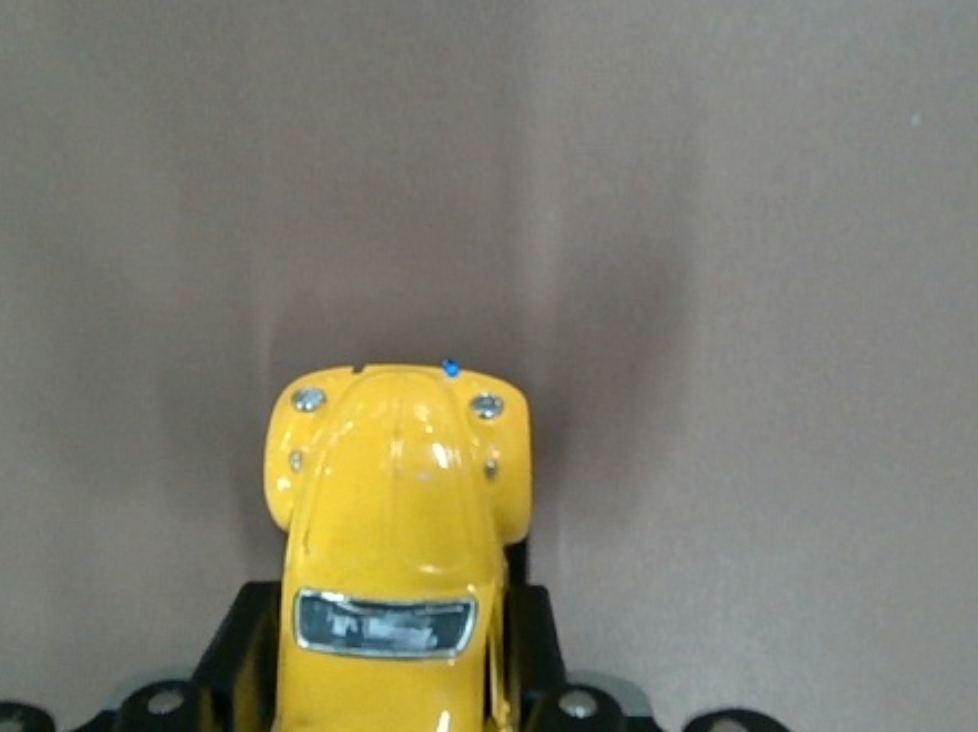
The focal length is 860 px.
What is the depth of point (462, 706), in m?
0.14
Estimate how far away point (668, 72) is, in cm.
14.7
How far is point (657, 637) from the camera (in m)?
0.16
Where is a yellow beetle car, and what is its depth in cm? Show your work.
Pixel: (393, 462)
Endpoints: (281, 609), (501, 603)
Size in the image = √((501 - 281)² + (609 - 603)²) = 220 px
Actual size ≈ 3.6 cm
Depth = focal length · actual size / size in the image = 860 · 3.6 / 220 = 14.1 cm
